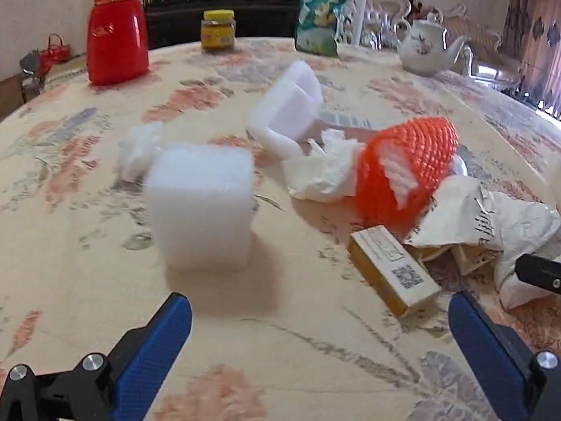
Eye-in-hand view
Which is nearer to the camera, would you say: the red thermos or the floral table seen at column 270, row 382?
The floral table.
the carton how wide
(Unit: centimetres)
Approximately 3.4 cm.
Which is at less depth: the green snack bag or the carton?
The carton.
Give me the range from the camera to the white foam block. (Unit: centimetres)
Approximately 16.0 cm.
